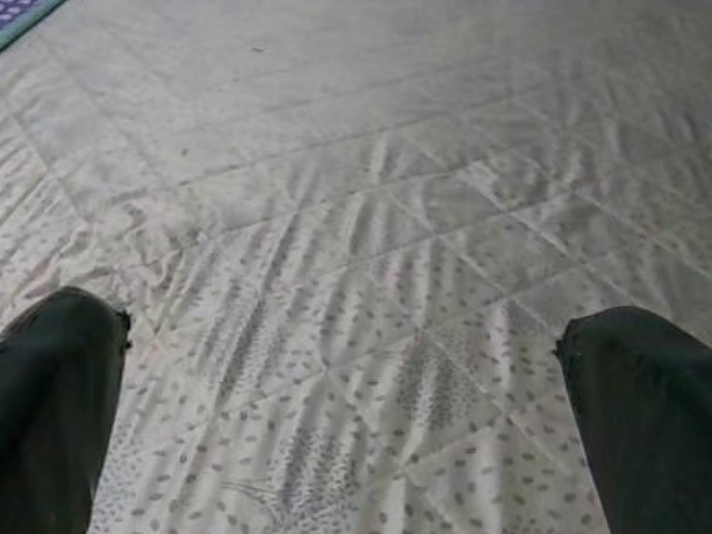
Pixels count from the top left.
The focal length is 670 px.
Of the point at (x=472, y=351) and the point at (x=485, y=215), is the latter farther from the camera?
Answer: yes
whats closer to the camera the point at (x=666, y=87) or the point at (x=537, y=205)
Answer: the point at (x=537, y=205)
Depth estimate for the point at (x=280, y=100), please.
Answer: 823 millimetres
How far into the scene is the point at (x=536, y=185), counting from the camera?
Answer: 733 millimetres
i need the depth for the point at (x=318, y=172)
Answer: 714 millimetres
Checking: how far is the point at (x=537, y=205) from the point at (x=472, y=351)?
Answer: 225 millimetres
